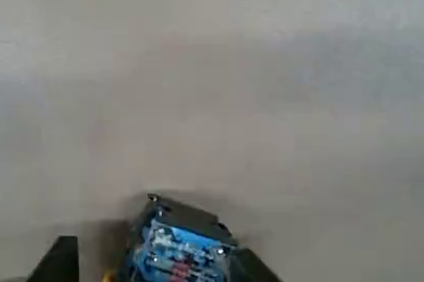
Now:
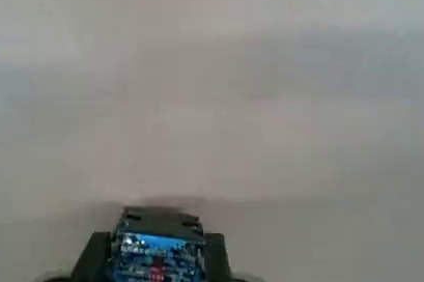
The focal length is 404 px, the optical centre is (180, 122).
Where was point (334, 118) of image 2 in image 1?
[323, 122]
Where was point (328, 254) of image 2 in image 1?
[321, 278]
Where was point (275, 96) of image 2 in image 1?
[254, 98]
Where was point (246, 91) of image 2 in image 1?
[221, 93]
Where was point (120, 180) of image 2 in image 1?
[79, 200]
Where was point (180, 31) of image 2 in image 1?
[143, 25]
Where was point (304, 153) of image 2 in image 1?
[290, 163]
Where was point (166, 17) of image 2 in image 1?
[126, 9]
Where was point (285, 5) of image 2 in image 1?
out of view
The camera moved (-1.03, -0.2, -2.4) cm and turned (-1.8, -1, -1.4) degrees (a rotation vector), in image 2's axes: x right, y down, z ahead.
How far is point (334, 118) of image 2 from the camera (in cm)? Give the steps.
In image 1: (323, 122)
Lens distortion: small
Without the rotation = (323, 122) rotated by (1.8, 1, 1.4) degrees = (331, 113)
Disparity in y = 113 - 118 = -5 px, too small to triangulate
Depth by eye ~ 18.1 cm
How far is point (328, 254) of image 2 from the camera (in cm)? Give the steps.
In image 1: (321, 278)
Lens distortion: small
Without the rotation = (321, 278) rotated by (1.8, 1, 1.4) degrees = (324, 268)
Disparity in y = 268 - 254 = 14 px
Pixels from centre = 268 - 122 = 146 px
Depth = (focal length * move down - pixels from centre * move ahead) / disparity = (404 * (-0.2) - 146 * (-2.4)) / 14 = (-80.8 - (-350.4)) / 14 = 269.6 / 14 = 19.3 cm
